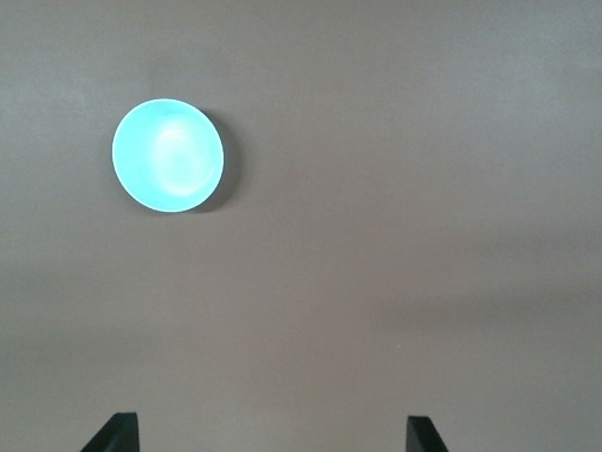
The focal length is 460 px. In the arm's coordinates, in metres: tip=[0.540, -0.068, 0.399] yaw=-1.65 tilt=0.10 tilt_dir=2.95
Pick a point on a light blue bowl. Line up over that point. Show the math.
Light blue bowl: at (166, 144)
Where the gripper would land: (298, 239)
Gap right in the image ≈ -0.149 m
Gap up in the image ≈ 0.114 m
Image right, in the arm's axes = (cos(yaw), sin(yaw)) = (cos(-1.65), sin(-1.65)) = (-0.079, -0.997)
Image up, in the arm's axes = (-sin(yaw), cos(yaw)) = (0.997, -0.079)
Move = gap right * image right + gap up * image up = -0.149 * (-0.079, -0.997) + 0.114 * (0.997, -0.079) = (0.125, 0.140) m
New position = tip + move = (0.540, -0.068) + (0.125, 0.140) = (0.665, 0.072) m
Length of the move = sqrt(0.125^2 + 0.140^2) = 0.188 m
Lined up to begin with (within 0.02 m)? 0.188 >= 0.02, so no
